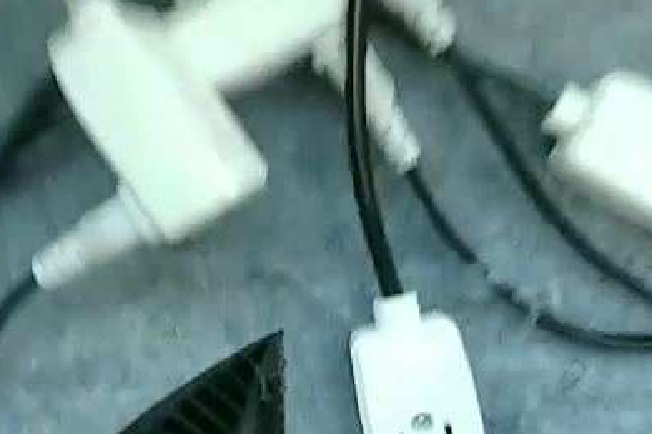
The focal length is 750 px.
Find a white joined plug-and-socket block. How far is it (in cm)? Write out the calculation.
Pixel: (414, 384)
Edges: (360, 418), (475, 394)
Apparent span = sqrt((475 - 360)^2 + (418 - 394)^2) = 117 px
Physical span ≈ 2.9 cm
Depth = focal length * physical span / apparent span = 750 * 2.9 / 117 = 18.6 cm
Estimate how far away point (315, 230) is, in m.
0.194
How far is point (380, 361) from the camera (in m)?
0.182
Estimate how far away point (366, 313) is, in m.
0.195
